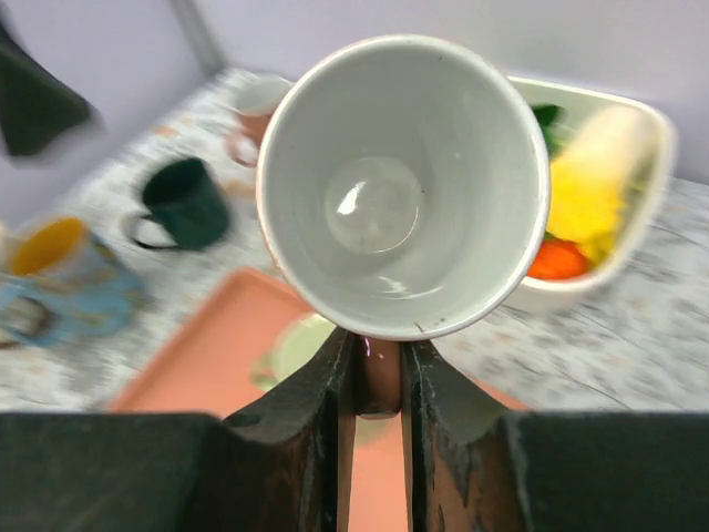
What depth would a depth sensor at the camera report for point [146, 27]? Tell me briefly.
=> 80.3 cm from the camera.
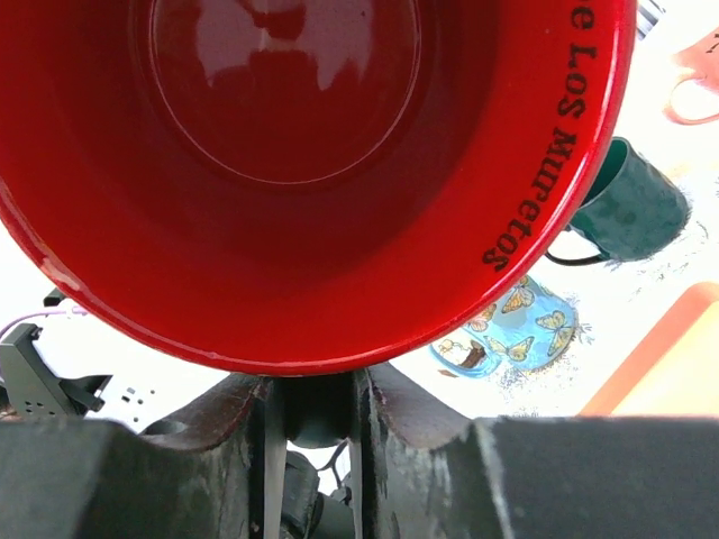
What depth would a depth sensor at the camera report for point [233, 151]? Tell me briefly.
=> 13.1 cm from the camera.
